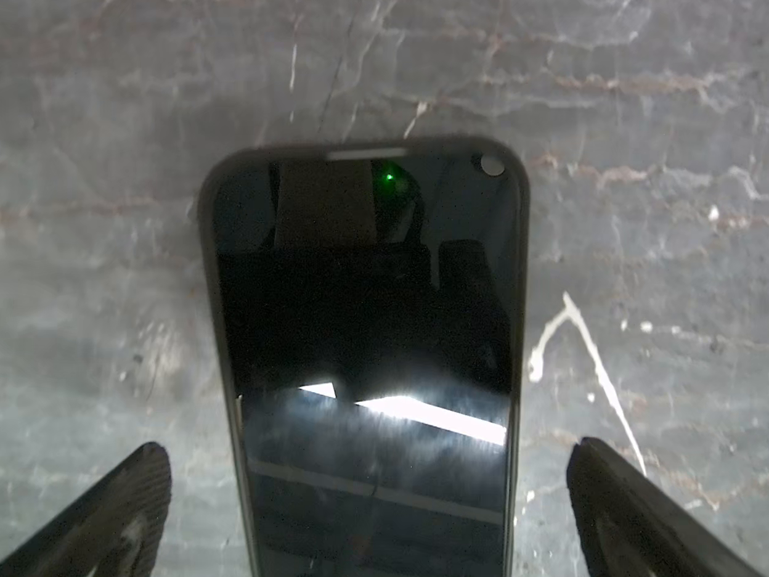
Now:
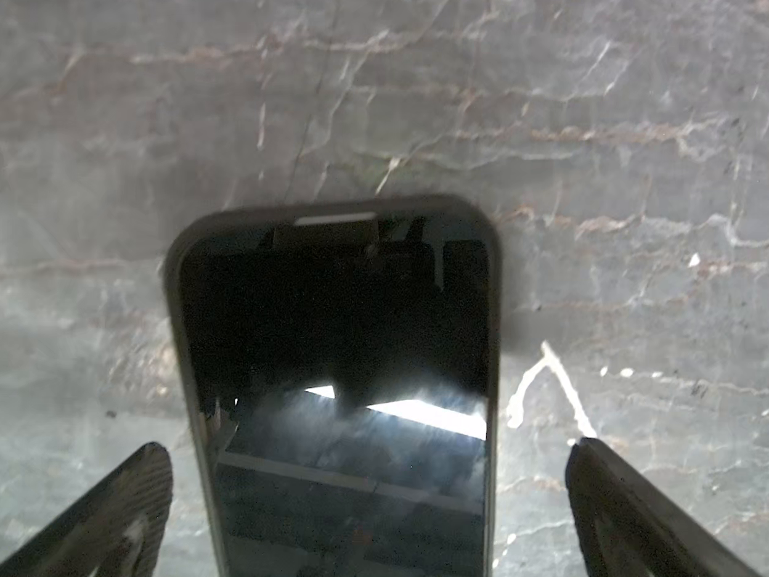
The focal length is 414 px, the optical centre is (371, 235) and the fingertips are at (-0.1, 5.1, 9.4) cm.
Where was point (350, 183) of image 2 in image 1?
[379, 126]
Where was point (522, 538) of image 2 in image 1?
[541, 496]
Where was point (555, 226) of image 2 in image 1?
[578, 175]
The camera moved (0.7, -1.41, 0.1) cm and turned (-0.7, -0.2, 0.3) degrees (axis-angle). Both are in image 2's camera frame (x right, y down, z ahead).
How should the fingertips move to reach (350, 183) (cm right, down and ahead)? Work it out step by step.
In image 1: (379, 126)
Lens distortion: small
Corrected for the turn = (379, 126) rotated by (0.7, 0.2, -0.3) degrees = (380, 121)
Shift in y = 121 - 183 = -62 px
Pixels from centre = 121 - 235 = -114 px
Depth = (focal length × move down - pixels from centre × move ahead) / shift = (414 × (-1.41) - (-114) × 0.1) / (-62) = (-583.74 - (-11.4)) / (-62) = -572.34 / (-62) = 9.2 cm
Right of the camera = (x - centre x) × depth / focal length = (350 - 371) × 9.2 / 414 = -0.5 cm
Down from the camera = (y - centre y) × depth / focal length = (183 - 235) × 9.2 / 414 = -1.2 cm
Offset = (right, down, depth) - fingertips = (-0.5, -1.2, 9.2) - (-0.1, 5.1, 9.4) = (-0.4, -6.3, -0.2) cm
Between the fingers? no
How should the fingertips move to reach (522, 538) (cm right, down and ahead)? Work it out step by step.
In image 1: (541, 496)
Lens distortion: small
Corrected for the turn = (541, 496) rotated by (0.7, 0.2, -0.3) degrees = (543, 488)
Shift in y = 488 - 538 = -50 px
Pixels from centre = 488 - 235 = 253 px
Depth = (focal length × move down - pixels from centre × move ahead) / shift = (414 × (-1.41) - 253 × 0.1) / (-50) = (-583.74 - 25.3) / (-50) = -609.04 / (-50) = 12.2 cm
Right of the camera ≈ 4.4 cm
Down from the camera ≈ 8.4 cm
Offset = (right, down, depth) - fingertips = (4.4, 8.4, 12.2) - (-0.1, 5.1, 9.4) = (4.5, 3.3, 2.8) cm
Between the fingers? no
